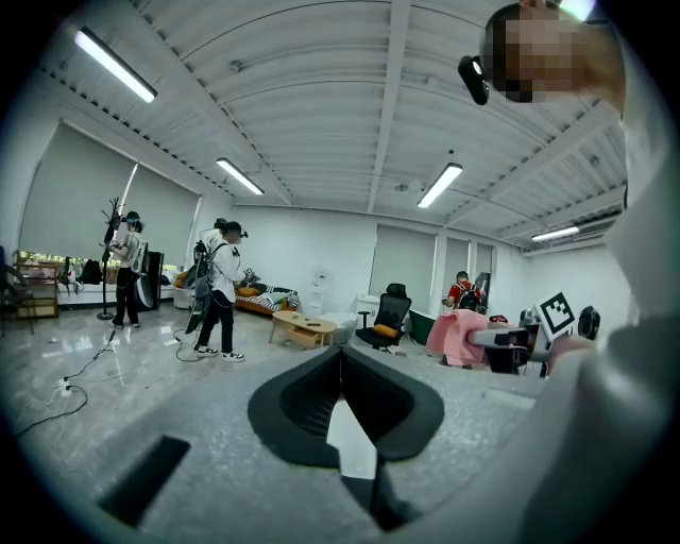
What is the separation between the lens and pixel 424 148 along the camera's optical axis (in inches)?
62.42

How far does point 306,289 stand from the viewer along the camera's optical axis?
11.757 feet

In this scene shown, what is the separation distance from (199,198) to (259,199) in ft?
4.940

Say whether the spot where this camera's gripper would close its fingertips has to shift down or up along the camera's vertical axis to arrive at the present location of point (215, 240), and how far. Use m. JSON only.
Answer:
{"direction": "up", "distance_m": 0.320}

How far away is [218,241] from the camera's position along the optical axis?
142.3 centimetres

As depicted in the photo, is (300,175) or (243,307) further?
(243,307)

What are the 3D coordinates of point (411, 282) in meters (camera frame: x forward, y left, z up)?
(3.571, -1.690, -0.374)

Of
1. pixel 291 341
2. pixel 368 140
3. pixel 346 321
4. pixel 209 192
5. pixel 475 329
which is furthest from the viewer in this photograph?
pixel 209 192

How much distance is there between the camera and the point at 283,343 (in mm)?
2234

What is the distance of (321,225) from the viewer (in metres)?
3.733

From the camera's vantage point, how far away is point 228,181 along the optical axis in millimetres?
2965

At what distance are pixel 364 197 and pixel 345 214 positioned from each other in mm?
687

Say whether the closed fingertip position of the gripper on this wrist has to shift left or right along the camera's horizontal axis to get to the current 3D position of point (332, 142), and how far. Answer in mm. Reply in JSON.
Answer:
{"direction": "left", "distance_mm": 108}

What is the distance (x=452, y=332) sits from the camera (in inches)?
8.82

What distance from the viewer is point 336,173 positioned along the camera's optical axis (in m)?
2.512

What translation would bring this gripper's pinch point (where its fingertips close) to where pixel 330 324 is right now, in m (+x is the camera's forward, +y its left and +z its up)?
(2.111, 0.133, -0.786)

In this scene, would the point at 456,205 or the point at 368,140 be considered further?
the point at 456,205

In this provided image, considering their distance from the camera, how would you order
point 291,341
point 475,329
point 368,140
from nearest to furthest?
point 475,329, point 368,140, point 291,341

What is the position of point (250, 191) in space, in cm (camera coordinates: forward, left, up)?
(350.4, 223.4, 186.4)

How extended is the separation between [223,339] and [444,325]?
206.8 cm

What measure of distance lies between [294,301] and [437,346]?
3.396 metres

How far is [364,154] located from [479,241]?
371.3 cm

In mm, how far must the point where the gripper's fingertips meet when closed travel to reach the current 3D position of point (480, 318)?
265

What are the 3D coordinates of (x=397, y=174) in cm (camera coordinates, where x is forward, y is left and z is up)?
(225.6, -91.9, 144.7)

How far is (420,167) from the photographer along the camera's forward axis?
6.405 ft

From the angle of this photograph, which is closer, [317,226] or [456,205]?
[456,205]

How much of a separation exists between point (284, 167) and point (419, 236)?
3298mm
